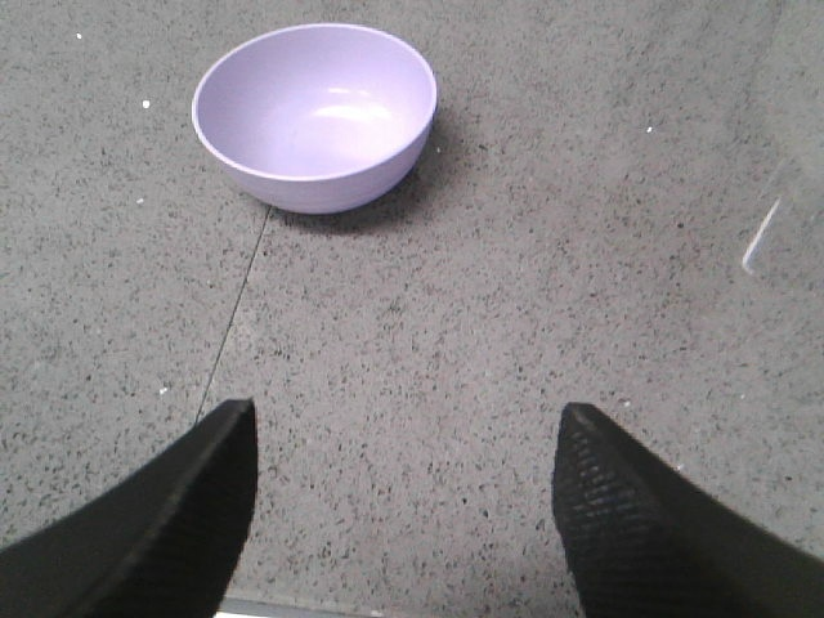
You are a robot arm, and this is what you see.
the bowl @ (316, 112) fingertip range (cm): 32.2
